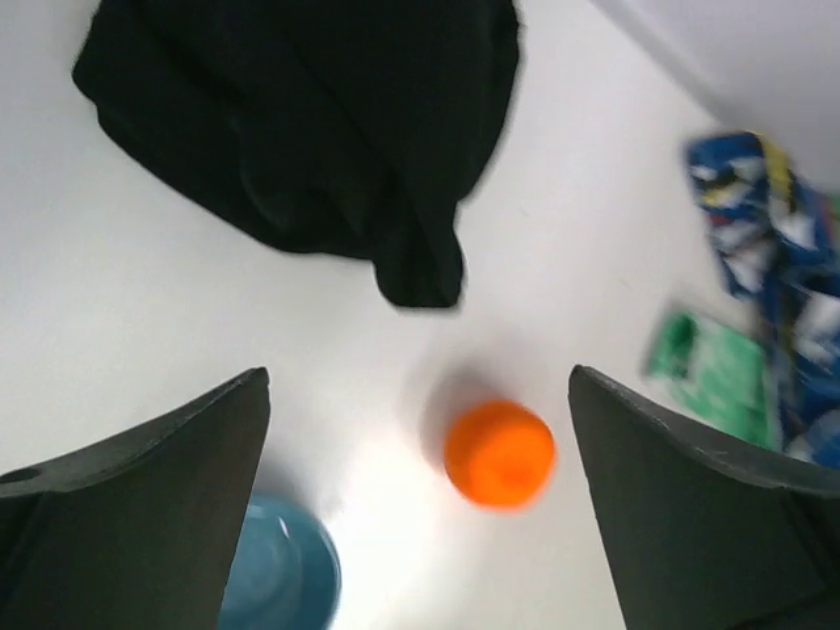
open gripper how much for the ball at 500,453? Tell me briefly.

Something like 0.074 meters.

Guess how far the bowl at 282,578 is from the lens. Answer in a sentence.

Its depth is about 0.324 meters.

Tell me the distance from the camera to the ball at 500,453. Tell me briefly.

Approximately 0.320 meters.

